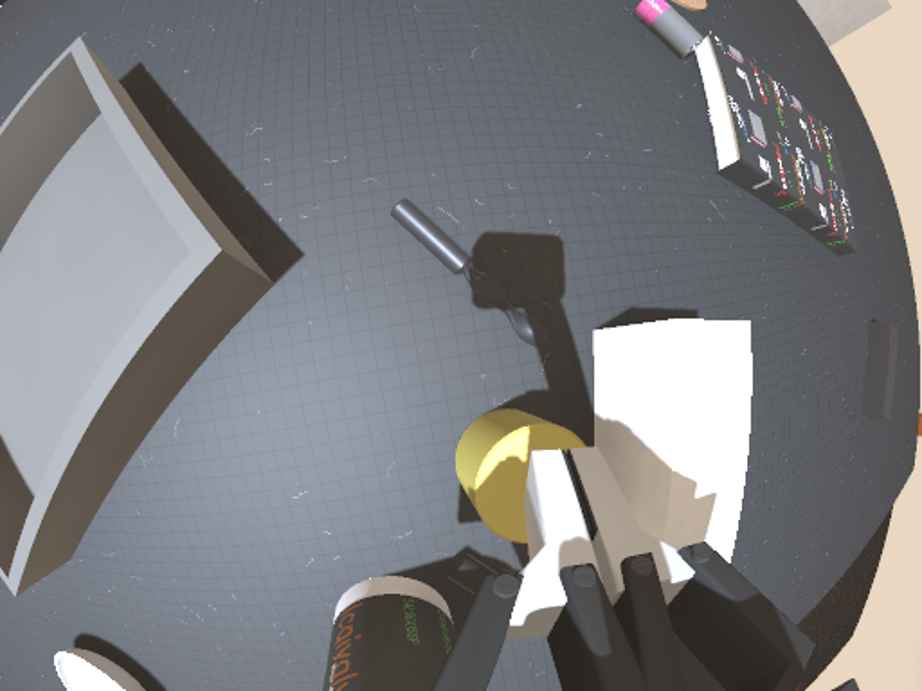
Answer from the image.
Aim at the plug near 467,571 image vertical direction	down
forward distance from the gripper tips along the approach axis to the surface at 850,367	11 centimeters
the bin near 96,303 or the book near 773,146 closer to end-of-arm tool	the bin
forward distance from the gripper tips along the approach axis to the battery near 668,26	18 centimeters
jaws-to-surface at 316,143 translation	left: 9 centimeters, up: 10 centimeters, forward: 10 centimeters
